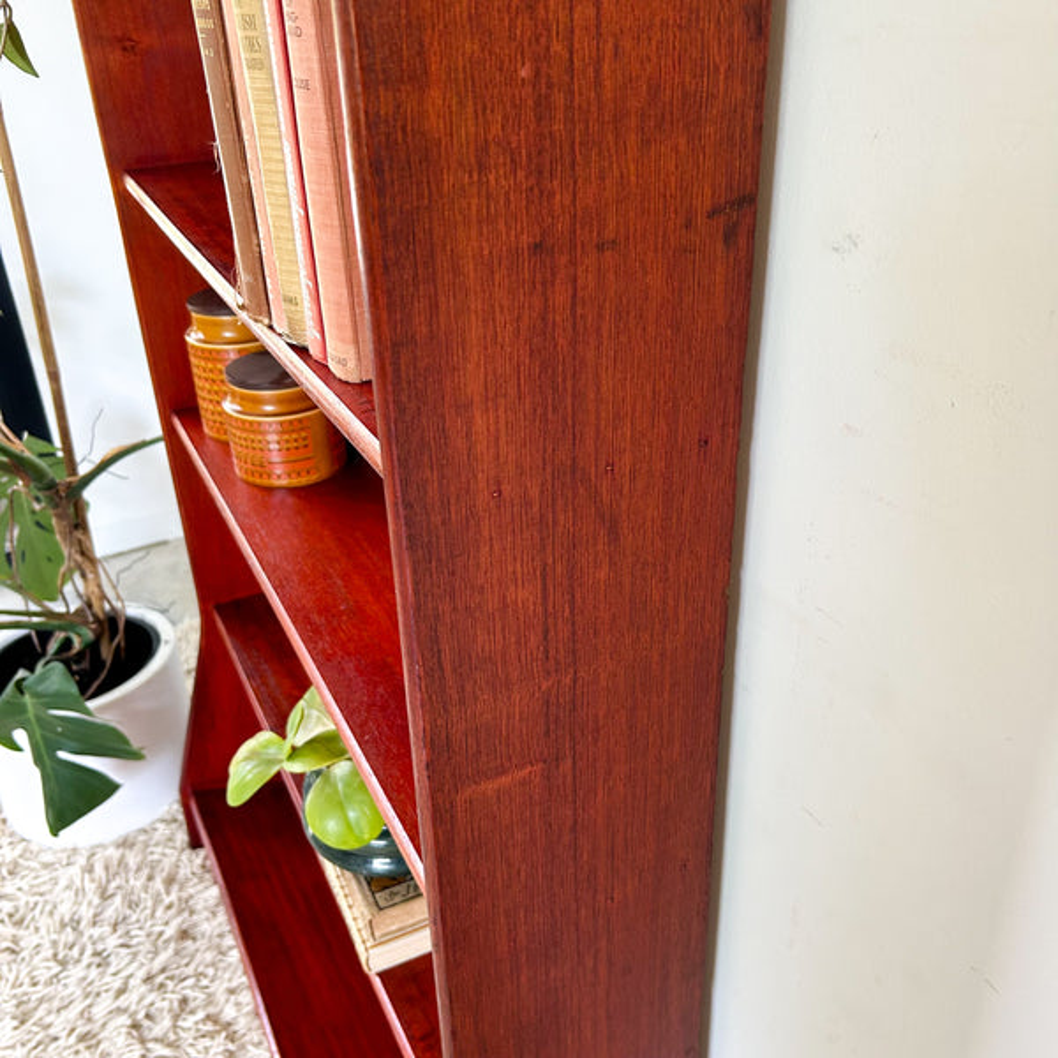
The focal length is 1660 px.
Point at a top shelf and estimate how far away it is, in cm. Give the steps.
Location: (212, 258)
Endpoints: (152, 170), (381, 469)
Apparent size = sqrt((381 - 152)^2 + (469 - 170)^2) = 377 px
Real size: about 32.4 cm
Depth = focal length * real size / apparent size = 1660 * 32.4 / 377 = 142.7 cm
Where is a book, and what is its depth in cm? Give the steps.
Location: (381, 917)
Endpoints: (321, 857), (417, 956)
Apparent size = sqrt((417 - 321)^2 + (956 - 857)^2) = 138 px
Real size: about 12.4 cm
Depth = focal length * real size / apparent size = 1660 * 12.4 / 138 = 149.2 cm
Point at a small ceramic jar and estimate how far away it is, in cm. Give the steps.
Location: (214, 355)
Endpoints: (214, 291), (214, 436)
Apparent size = 436 - 291 = 145 px
Real size: about 14.6 cm
Depth = focal length * real size / apparent size = 1660 * 14.6 / 145 = 167.1 cm
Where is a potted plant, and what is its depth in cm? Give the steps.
Location: (323, 789)
Endpoints: (270, 732), (395, 875)
Apparent size = sqrt((395 - 270)^2 + (875 - 732)^2) = 190 px
Real size: about 17.3 cm
Depth = focal length * real size / apparent size = 1660 * 17.3 / 190 = 151.1 cm
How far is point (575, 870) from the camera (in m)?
1.223
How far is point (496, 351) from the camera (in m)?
1.038
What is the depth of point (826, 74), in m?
1.052
